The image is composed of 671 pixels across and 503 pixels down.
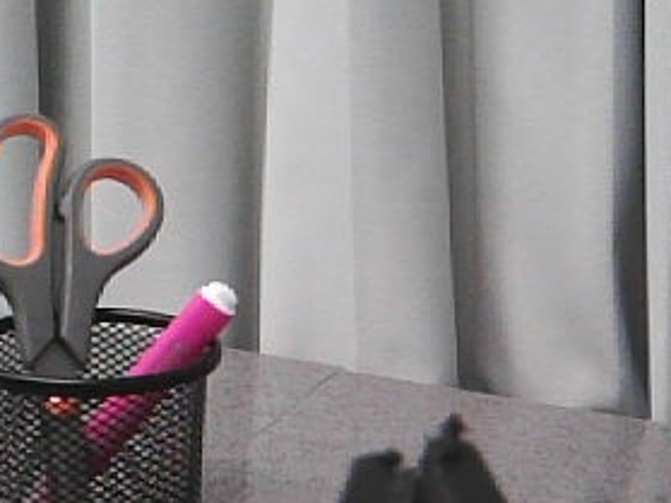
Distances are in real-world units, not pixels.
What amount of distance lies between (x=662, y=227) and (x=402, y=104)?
0.547 feet

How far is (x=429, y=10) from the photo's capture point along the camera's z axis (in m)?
0.687

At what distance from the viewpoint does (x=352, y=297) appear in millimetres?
721

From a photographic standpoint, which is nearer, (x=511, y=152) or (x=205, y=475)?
(x=205, y=475)

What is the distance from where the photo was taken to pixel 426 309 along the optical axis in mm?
719

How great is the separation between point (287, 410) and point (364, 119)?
17.4 cm

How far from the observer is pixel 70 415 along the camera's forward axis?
398 millimetres

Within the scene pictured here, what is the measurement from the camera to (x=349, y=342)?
730 mm

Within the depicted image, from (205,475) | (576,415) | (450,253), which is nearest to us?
(205,475)

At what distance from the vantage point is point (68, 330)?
45.2 cm

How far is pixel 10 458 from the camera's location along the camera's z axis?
1.323ft

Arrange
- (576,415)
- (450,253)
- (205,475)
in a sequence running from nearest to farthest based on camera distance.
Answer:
(205,475) < (576,415) < (450,253)

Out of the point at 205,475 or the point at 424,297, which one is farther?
the point at 424,297

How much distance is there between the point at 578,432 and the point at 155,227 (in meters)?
0.280

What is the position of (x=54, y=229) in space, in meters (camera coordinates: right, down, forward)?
(-0.109, -0.009, 0.467)

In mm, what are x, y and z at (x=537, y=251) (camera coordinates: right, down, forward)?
(125, 0, 718)

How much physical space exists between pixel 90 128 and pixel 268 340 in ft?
0.598

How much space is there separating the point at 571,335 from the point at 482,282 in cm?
6.4

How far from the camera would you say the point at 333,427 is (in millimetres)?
635

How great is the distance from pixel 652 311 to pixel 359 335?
17.8cm

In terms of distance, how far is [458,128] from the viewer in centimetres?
71.6

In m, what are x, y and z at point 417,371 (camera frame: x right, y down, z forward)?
(0.051, 0.074, 0.725)

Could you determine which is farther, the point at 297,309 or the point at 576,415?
the point at 297,309
